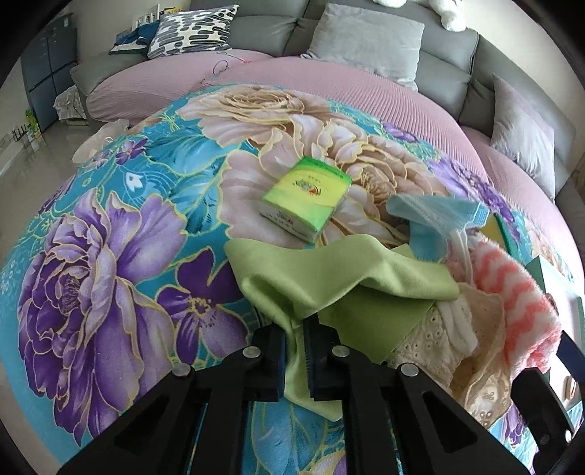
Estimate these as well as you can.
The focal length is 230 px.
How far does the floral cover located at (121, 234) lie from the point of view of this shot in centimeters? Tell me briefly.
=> Close to 14.2 cm.
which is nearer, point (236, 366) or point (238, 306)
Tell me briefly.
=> Going with point (236, 366).
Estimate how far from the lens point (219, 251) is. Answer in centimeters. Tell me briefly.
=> Roughly 14.7 cm.
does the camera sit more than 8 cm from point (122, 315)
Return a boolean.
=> true
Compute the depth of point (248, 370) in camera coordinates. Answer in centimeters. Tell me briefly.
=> Approximately 7.0 cm.
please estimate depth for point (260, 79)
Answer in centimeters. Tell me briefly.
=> Roughly 37.3 cm.
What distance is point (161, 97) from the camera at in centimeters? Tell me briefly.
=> Maybe 45.8 cm.
